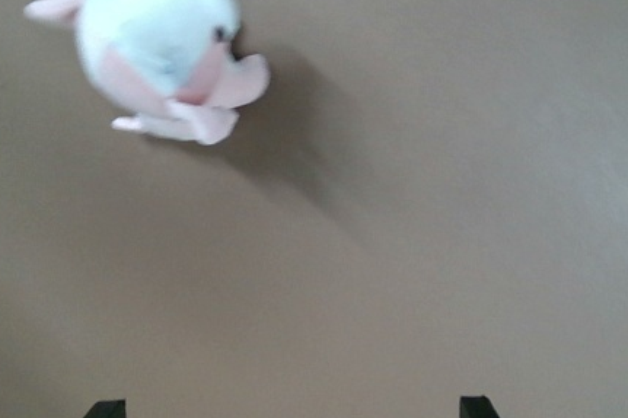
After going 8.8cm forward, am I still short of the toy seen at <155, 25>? Yes
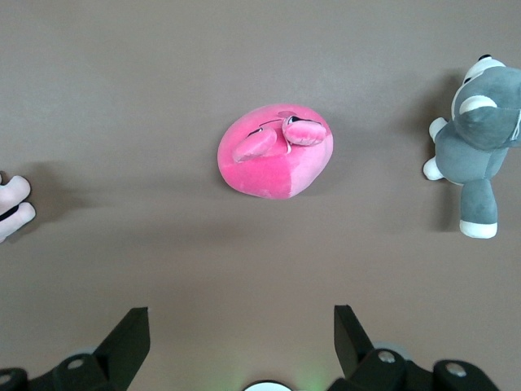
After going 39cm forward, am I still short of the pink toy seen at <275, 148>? No
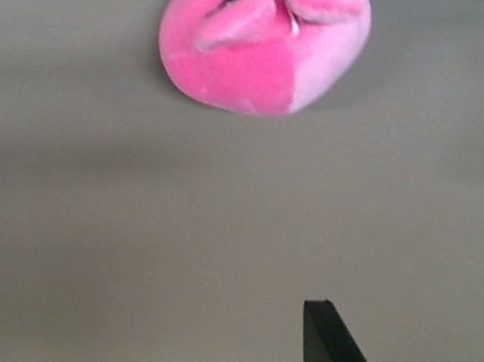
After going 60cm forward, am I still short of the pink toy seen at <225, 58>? No
